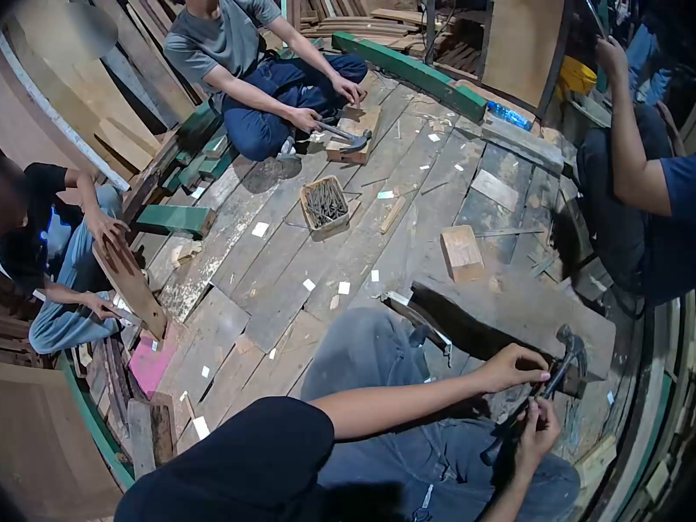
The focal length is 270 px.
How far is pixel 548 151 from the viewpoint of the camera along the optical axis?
2.444 ft

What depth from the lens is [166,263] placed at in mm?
860

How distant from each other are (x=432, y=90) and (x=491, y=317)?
1014 millimetres

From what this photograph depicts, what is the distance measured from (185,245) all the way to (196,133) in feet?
1.869

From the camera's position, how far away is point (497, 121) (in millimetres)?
810

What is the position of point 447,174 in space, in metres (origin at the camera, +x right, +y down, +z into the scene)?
(0.334, -0.287, 0.813)

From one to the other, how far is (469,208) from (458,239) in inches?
11.32

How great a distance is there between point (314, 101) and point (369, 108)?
0.224 m

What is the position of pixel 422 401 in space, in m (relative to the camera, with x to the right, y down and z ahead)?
(0.102, 0.192, 0.317)

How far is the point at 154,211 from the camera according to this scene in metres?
0.976

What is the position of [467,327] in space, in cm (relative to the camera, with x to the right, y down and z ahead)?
(26.7, 14.9, 53.9)

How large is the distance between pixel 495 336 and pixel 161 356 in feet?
3.274

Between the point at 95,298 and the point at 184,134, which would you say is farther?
the point at 184,134

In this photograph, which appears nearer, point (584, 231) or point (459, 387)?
point (459, 387)

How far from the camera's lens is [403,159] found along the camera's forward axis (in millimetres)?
869

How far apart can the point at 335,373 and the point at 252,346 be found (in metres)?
0.372

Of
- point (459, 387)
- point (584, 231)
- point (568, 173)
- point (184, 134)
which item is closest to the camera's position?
point (459, 387)

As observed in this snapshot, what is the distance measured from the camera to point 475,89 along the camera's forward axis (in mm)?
984

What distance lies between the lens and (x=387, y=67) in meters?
1.104

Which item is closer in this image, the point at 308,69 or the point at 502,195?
the point at 502,195

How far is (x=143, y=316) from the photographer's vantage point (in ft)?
2.158

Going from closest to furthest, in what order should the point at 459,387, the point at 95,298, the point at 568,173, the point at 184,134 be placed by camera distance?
the point at 459,387
the point at 95,298
the point at 568,173
the point at 184,134

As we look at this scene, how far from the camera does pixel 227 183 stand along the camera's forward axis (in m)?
0.979
